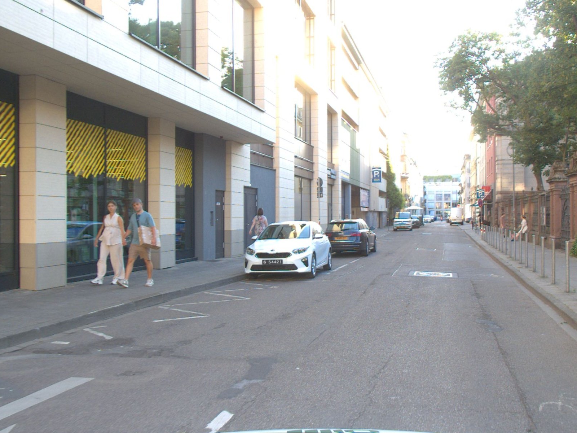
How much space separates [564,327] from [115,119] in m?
10.6

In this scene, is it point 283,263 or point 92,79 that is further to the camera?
point 283,263

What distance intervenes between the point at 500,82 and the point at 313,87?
1114 cm

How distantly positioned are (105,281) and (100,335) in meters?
4.49

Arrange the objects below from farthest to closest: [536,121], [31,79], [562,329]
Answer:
[536,121]
[31,79]
[562,329]

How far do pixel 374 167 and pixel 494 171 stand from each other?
12.3 m

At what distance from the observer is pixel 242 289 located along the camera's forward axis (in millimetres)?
12672

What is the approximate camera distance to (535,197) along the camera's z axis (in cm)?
3051

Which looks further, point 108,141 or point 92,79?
point 108,141

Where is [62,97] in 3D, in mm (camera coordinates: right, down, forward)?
(-4452, -2233, 11551)

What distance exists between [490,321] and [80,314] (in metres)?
6.02

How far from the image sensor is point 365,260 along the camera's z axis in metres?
20.5

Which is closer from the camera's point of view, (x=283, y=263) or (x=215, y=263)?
(x=283, y=263)

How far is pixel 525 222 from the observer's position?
3320 centimetres

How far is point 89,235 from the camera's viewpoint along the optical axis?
17.5 m

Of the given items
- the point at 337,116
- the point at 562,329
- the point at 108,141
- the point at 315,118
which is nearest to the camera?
the point at 562,329

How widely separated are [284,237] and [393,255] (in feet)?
28.1

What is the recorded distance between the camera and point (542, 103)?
26.7m

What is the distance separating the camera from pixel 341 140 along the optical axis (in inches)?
1627

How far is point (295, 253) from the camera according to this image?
14.4 m

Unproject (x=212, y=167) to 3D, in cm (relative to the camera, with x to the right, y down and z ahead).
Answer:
(-246, -153, 1905)

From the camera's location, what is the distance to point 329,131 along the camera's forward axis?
4063 centimetres

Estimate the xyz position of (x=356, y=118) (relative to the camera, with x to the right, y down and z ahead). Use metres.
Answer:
(5.95, -8.14, 50.91)
